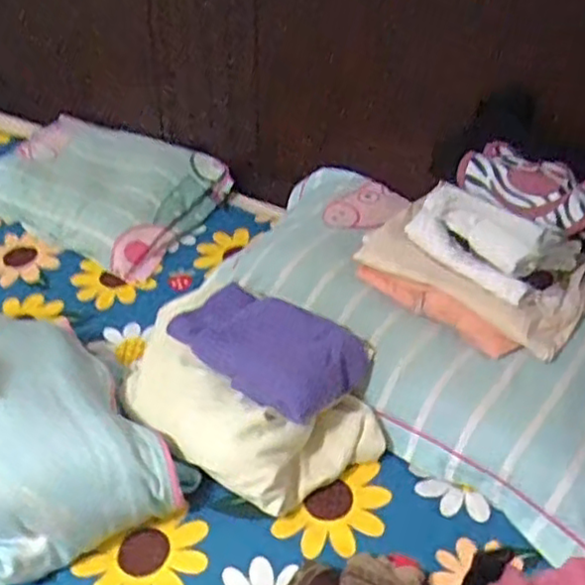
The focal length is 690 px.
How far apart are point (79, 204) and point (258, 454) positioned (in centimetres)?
73.1

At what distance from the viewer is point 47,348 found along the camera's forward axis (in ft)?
3.069

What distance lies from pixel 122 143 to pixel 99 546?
93.6cm

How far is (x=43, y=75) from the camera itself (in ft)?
5.493

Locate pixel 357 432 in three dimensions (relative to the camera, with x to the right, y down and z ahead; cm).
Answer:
(8.8, 19.0, 93.1)

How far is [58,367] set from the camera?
90.3 cm

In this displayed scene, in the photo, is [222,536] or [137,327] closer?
[222,536]

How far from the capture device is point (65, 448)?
800 mm

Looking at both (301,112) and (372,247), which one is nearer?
(372,247)

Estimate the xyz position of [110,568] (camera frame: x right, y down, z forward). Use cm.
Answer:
(-22.1, 33.5, 83.4)

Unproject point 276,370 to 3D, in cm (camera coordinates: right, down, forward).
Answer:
(-2.3, 10.7, 94.7)

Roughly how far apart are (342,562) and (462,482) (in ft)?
0.598

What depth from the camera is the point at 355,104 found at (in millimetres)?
1054

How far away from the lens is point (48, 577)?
828mm

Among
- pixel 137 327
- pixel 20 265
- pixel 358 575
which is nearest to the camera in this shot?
pixel 358 575

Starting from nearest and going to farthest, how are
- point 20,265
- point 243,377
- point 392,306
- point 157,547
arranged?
point 157,547, point 243,377, point 392,306, point 20,265

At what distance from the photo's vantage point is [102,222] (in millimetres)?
1350

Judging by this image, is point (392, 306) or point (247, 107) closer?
point (392, 306)

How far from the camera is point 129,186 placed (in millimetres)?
1411

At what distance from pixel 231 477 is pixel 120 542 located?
6.35 inches

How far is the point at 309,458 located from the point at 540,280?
39.4cm

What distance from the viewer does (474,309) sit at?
3.060 feet

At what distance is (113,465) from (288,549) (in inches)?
9.29
